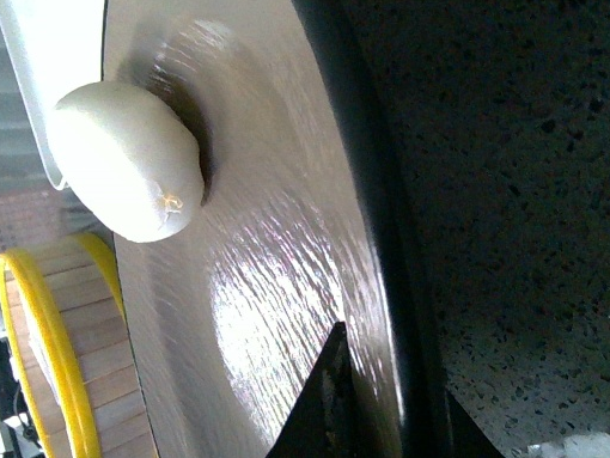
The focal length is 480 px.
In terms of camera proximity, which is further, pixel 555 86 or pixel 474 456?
pixel 555 86

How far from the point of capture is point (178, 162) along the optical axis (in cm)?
14.0

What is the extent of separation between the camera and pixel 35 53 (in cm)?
39.8

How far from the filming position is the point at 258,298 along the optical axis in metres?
0.14

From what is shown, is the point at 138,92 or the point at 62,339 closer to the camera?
the point at 138,92

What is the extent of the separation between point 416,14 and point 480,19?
17 mm

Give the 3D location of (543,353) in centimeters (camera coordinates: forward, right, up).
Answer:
(10.5, 5.3, -2.8)

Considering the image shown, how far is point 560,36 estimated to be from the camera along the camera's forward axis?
3.48 inches

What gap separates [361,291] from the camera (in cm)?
6.2

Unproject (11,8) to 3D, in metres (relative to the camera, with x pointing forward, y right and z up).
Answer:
(0.435, -0.266, 0.200)

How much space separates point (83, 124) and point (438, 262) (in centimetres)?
10.5

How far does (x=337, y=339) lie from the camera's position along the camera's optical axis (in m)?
0.09

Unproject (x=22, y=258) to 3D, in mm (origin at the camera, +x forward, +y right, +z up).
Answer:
(355, -209, -22)

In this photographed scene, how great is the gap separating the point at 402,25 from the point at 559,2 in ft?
0.12

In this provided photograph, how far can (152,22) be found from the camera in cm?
14.4

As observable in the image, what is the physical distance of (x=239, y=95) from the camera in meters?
0.12

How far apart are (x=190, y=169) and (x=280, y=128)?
0.04 m

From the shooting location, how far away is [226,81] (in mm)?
128

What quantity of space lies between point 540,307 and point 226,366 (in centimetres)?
11.1

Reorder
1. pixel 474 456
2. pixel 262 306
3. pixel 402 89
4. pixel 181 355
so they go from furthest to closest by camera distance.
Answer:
pixel 181 355
pixel 262 306
pixel 402 89
pixel 474 456

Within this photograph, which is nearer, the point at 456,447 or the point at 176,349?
the point at 456,447

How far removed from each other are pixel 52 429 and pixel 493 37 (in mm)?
424

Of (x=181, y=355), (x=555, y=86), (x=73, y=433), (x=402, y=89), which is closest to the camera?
(x=555, y=86)
